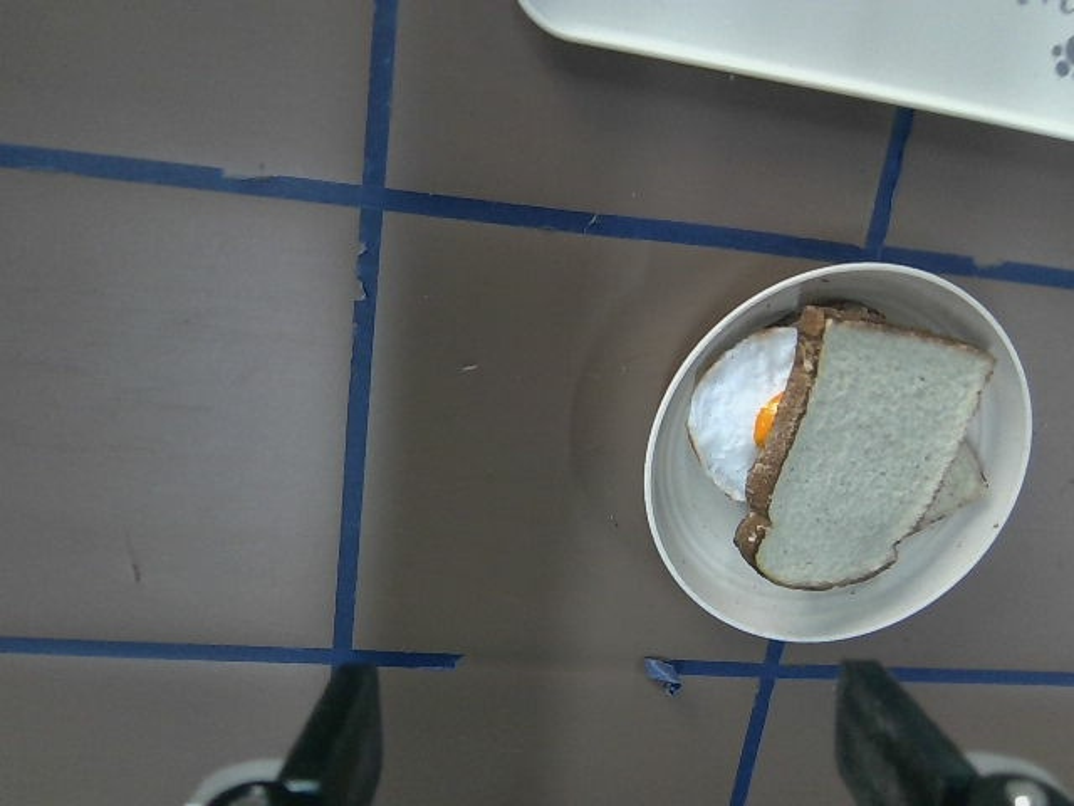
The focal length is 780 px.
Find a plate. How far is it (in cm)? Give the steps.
Position in the image: (695, 519)
Edge pixels: (656, 543), (1019, 362)
Apparent size = √((1019 - 656)² + (543 - 362)²) = 406 px
Physical size ≈ 17.5 cm
Depth = focal length × physical size / apparent size = 780 × 17.5 / 406 = 33.6 cm
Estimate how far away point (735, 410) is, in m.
0.33
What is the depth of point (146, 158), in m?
0.29
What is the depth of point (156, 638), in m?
0.34
